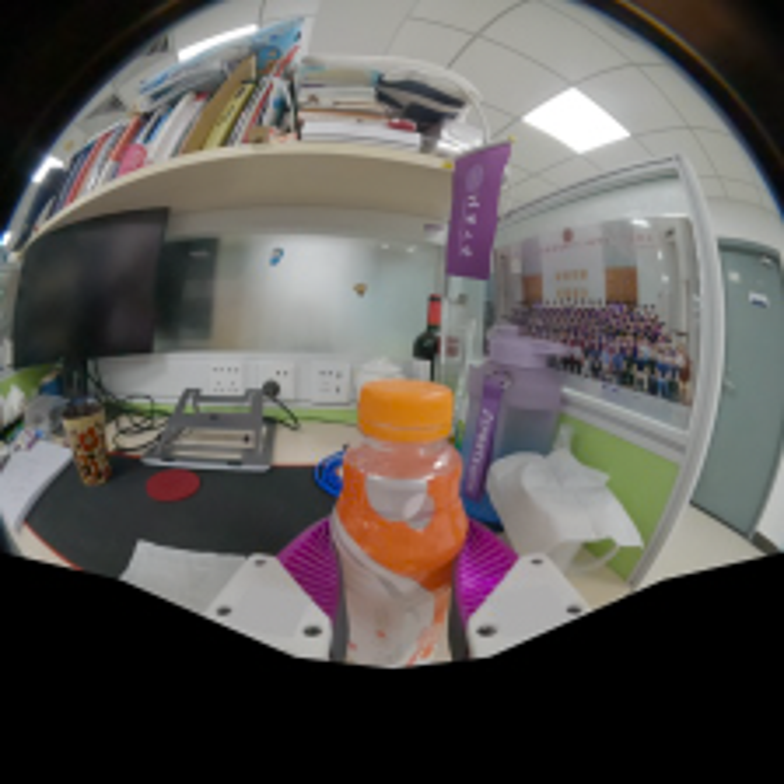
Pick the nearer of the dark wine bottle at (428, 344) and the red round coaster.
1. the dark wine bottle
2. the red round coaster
2
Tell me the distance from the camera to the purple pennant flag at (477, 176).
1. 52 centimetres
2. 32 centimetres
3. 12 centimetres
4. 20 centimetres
2
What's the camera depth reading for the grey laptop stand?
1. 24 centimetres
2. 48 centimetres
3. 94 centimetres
2
